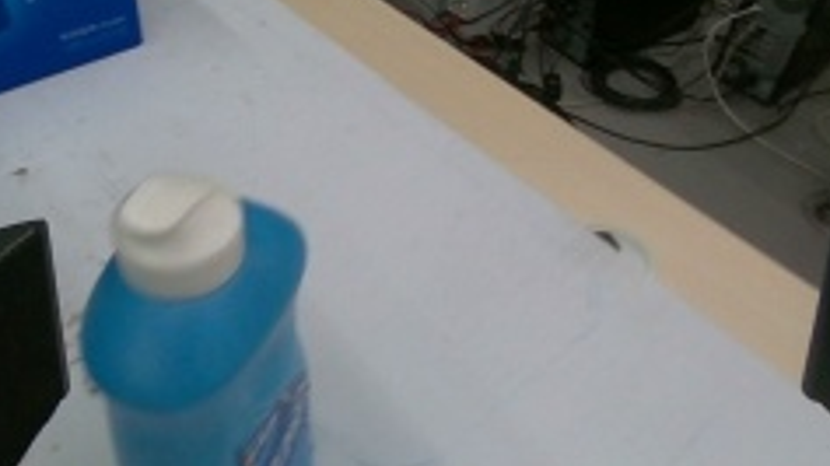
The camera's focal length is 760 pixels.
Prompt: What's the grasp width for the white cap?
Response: 3.6 cm

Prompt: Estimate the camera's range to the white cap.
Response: 21.0 cm

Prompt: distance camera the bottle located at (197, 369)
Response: 21.3 cm

